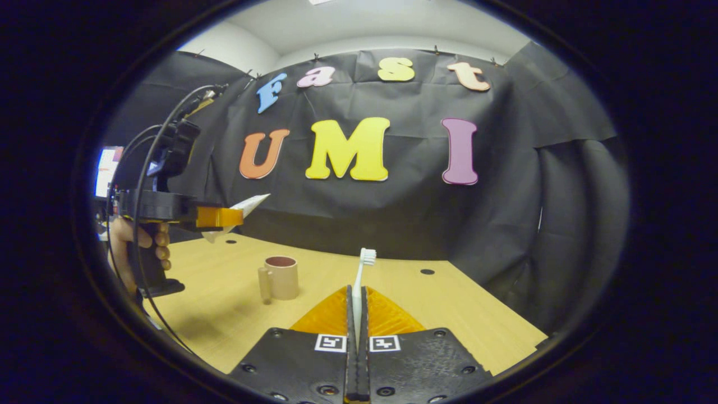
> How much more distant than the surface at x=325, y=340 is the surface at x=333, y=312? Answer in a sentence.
Seen from the camera, the surface at x=333, y=312 lies further off than the surface at x=325, y=340 by about 34 millimeters.
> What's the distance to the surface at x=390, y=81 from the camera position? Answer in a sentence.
The surface at x=390, y=81 is at a depth of 701 millimeters.
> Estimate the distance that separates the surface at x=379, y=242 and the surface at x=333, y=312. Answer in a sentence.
Taking depth into account, the surface at x=379, y=242 and the surface at x=333, y=312 are 636 millimeters apart.
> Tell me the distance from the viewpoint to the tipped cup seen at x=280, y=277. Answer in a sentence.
The z-distance from the camera to the tipped cup seen at x=280, y=277 is 317 millimeters.
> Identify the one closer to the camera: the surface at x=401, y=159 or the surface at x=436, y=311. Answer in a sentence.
Of the surface at x=401, y=159 and the surface at x=436, y=311, the camera is closer to the surface at x=436, y=311.
